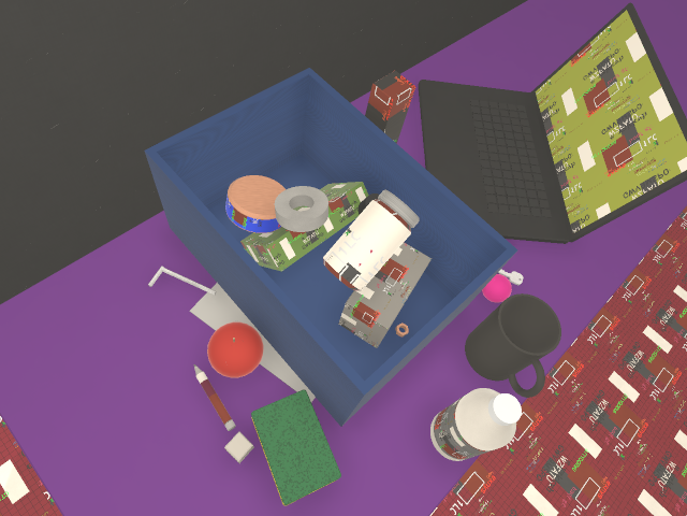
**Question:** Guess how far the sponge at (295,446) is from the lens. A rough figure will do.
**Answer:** about 56 cm

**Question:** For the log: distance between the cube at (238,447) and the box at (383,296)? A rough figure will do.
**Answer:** about 25 cm

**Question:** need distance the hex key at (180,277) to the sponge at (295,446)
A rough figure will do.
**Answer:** about 28 cm

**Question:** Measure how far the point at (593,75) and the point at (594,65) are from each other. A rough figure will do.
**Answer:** about 2 cm

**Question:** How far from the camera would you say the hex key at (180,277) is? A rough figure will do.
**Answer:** about 67 cm

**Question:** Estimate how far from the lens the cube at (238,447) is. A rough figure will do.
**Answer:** about 56 cm

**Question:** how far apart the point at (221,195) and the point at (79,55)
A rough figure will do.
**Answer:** about 29 cm

